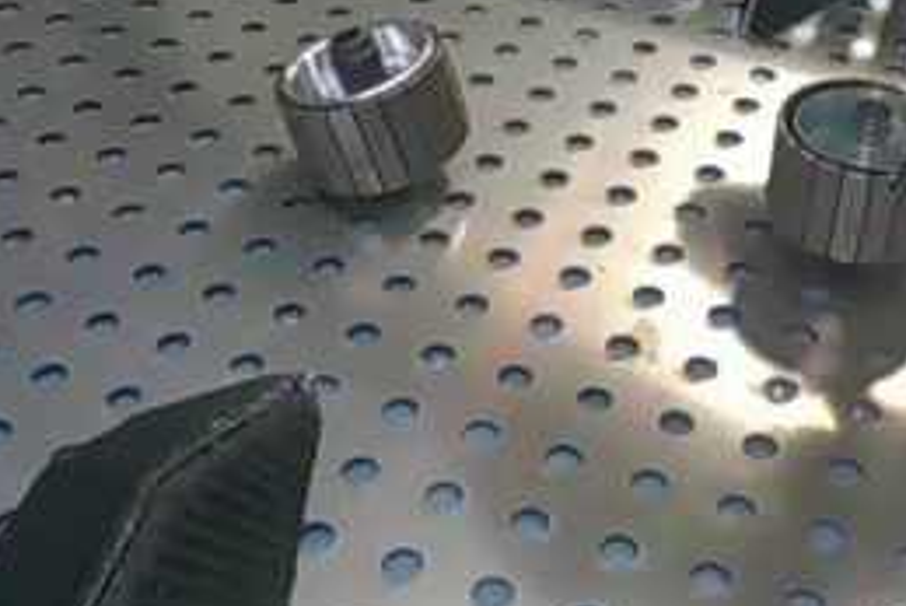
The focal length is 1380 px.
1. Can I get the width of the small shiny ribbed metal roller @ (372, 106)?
0.034 m
